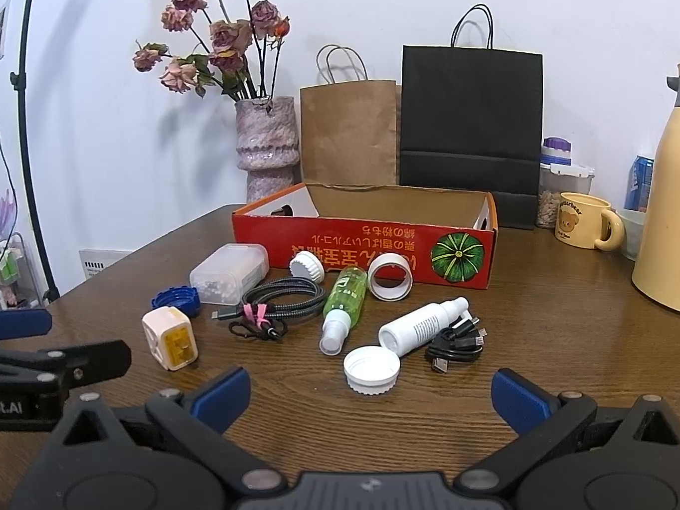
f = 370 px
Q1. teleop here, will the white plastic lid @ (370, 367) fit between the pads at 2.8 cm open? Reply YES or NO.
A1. NO.

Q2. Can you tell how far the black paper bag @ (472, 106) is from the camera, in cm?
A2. Approx. 57.3 cm.

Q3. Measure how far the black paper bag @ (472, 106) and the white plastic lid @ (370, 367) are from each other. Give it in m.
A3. Approx. 0.512 m.

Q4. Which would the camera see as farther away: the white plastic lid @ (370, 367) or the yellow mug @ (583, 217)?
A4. The yellow mug.

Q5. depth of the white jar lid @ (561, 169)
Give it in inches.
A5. Approx. 22.7 in.

